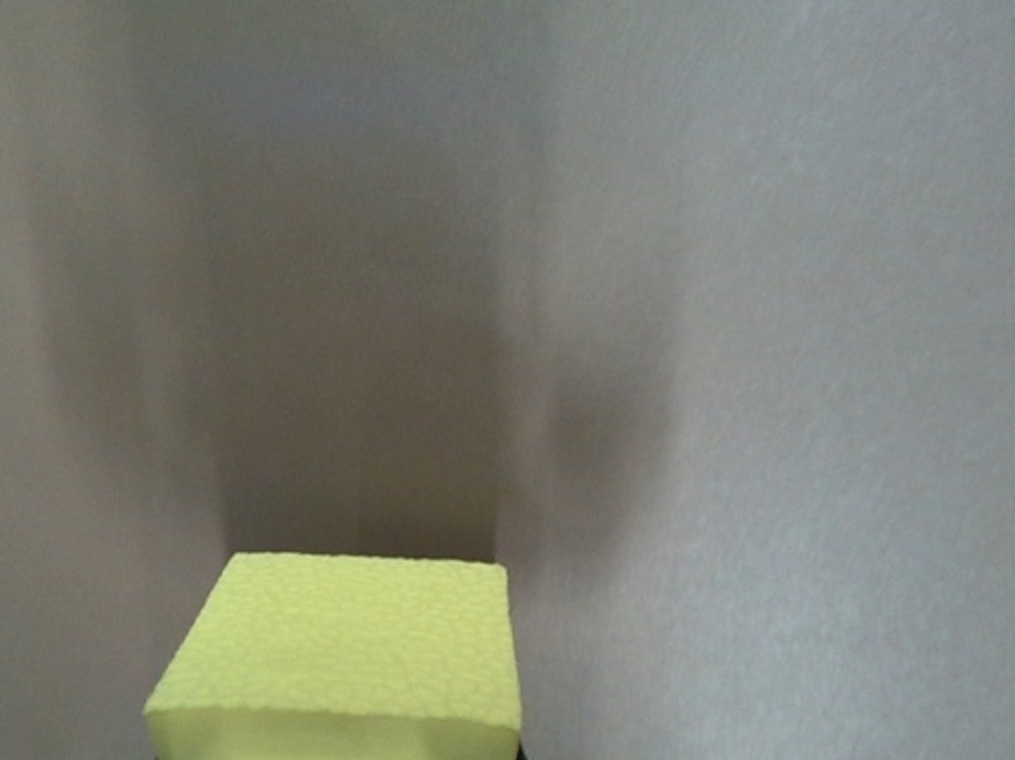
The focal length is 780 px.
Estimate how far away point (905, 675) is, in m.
0.164
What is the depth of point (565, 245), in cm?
16.0
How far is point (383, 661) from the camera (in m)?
0.128
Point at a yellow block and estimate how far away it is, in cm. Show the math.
Position in the image: (335, 707)
Edges: (159, 752), (515, 752)
Apparent size = 515 - 159 = 356 px
Physical size: about 5.6 cm
Depth = focal length * physical size / apparent size = 780 * 5.6 / 356 = 12.3 cm
